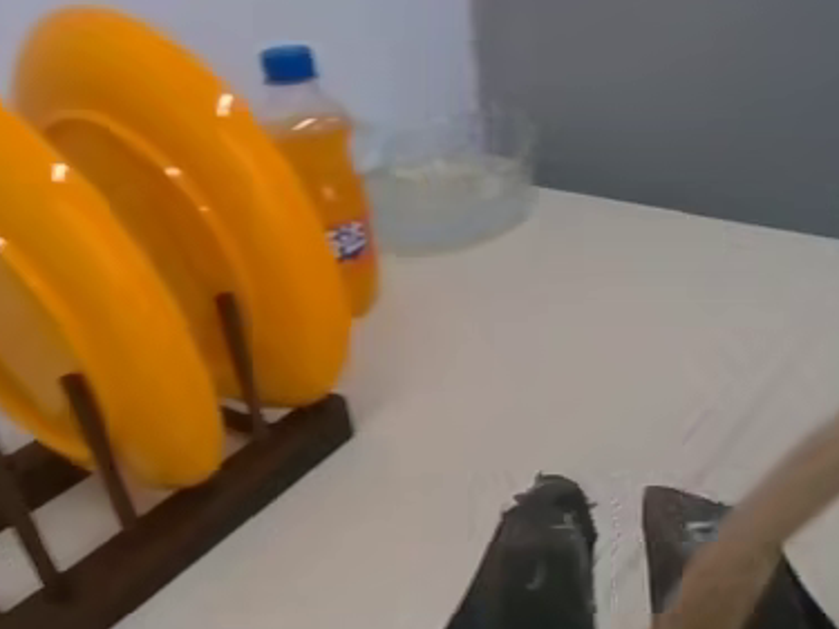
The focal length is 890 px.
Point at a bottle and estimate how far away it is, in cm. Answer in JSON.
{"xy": [307, 121], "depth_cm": 52.2}
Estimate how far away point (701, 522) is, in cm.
8.0
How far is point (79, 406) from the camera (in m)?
0.357
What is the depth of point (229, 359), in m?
0.434
